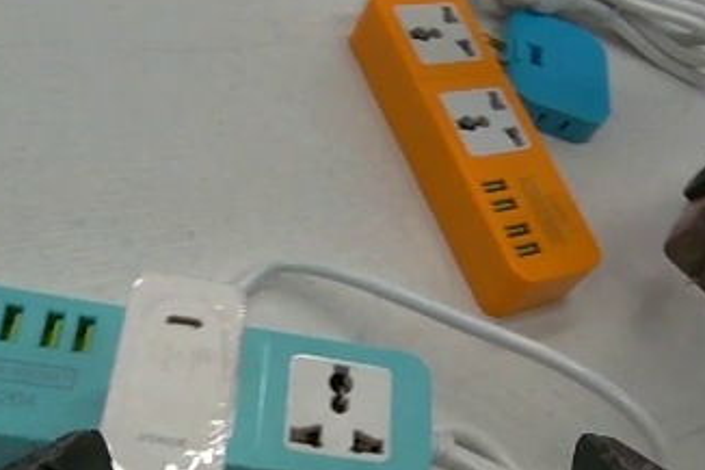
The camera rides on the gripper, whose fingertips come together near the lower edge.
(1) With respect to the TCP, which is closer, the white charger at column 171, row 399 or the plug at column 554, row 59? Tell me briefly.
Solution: Go with the white charger.
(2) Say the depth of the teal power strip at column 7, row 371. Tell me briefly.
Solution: Roughly 24.8 centimeters.
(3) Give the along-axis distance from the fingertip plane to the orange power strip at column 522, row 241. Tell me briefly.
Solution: Close to 17.6 centimeters.
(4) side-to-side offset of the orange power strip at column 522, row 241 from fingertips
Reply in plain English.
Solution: For the orange power strip at column 522, row 241: 6.7 centimeters to the right.
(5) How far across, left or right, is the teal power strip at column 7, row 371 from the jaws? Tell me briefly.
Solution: Maybe 10.1 centimeters to the left.
